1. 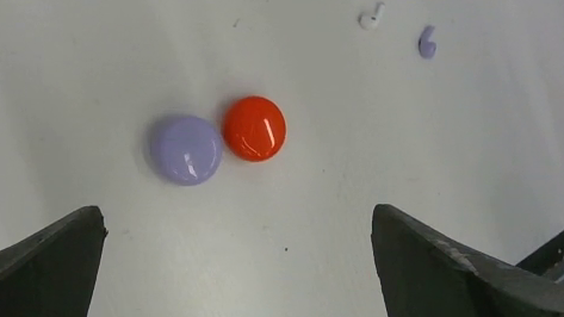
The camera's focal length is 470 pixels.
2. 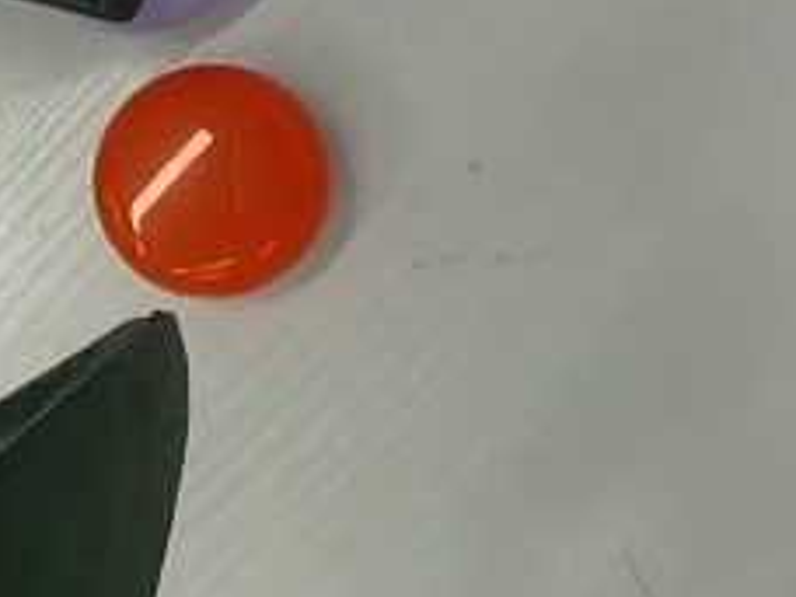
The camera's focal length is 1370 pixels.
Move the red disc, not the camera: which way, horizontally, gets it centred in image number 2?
Right.
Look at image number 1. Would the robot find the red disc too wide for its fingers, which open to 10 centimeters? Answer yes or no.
No.
